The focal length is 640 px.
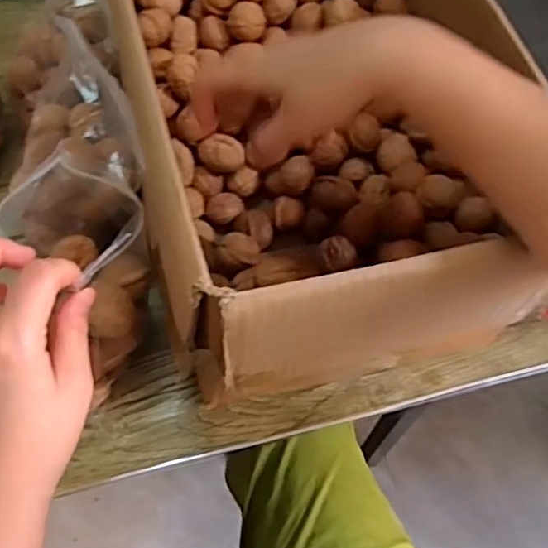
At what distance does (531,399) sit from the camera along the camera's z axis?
1273 millimetres

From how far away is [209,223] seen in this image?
54.4 centimetres

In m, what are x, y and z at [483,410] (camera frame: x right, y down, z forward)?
(0.374, 0.244, 1.175)

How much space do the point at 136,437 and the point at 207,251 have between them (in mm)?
153

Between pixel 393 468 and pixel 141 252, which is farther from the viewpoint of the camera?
pixel 393 468

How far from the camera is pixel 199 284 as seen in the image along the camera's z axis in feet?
1.065

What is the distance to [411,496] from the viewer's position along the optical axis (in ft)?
3.828

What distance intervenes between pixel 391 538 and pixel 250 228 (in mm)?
347

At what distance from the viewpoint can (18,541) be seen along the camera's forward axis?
309 mm

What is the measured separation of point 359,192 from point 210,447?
237 millimetres

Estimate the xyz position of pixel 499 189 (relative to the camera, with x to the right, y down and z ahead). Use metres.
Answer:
(0.118, -0.045, 0.344)

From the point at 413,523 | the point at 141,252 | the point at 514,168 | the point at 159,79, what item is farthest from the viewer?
the point at 413,523

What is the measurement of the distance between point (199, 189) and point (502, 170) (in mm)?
277

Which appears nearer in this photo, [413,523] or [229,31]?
[229,31]

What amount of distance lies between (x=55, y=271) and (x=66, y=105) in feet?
0.678

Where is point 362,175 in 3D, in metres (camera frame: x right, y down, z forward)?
(0.073, -0.083, 0.540)

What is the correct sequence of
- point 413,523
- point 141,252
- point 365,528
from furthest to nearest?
point 413,523 > point 365,528 > point 141,252

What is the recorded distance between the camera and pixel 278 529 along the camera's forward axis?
64.0cm

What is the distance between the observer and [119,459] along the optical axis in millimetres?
472

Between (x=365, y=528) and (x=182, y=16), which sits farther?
(x=365, y=528)

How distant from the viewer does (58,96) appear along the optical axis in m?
0.478

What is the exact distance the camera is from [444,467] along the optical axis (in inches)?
46.19

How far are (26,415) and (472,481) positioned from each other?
1022mm
